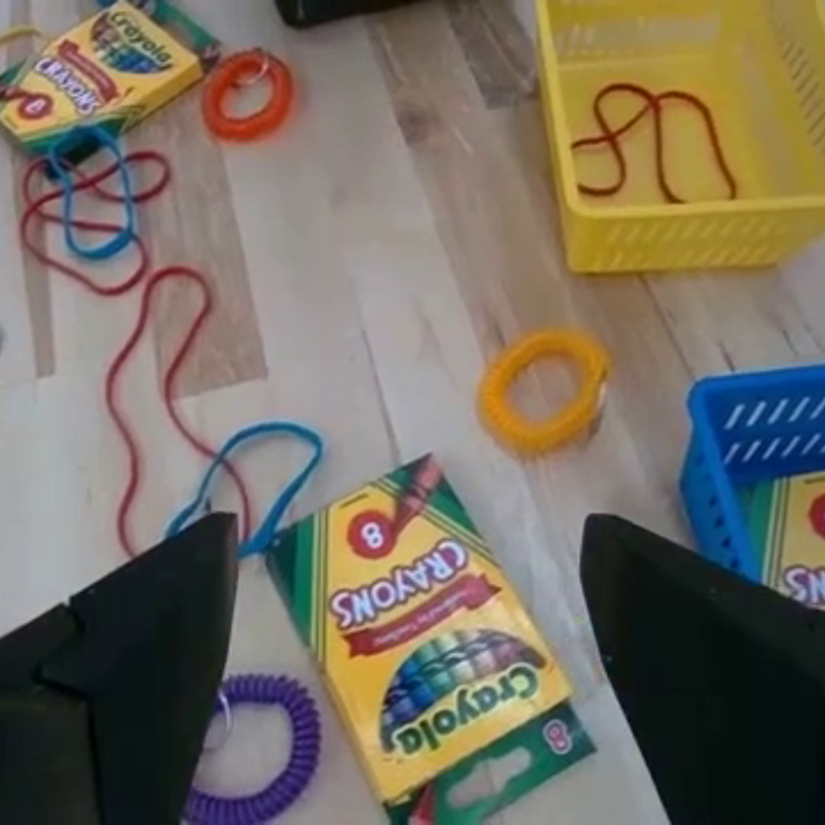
> What's the approach distance from the fingertips to the crayola crayon box at pixel [443, 674]?
0.106 m.
> What's the approach distance from the fingertips to the yellow basket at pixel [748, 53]?
0.286 m.
> Lateral offset, tool tip to the yellow basket?
Right 0.180 m.
> What horizontal-and-vertical displacement aligns the gripper with the crayola crayon box at pixel [443, 674]?
Right 0.024 m; down 0.112 m.
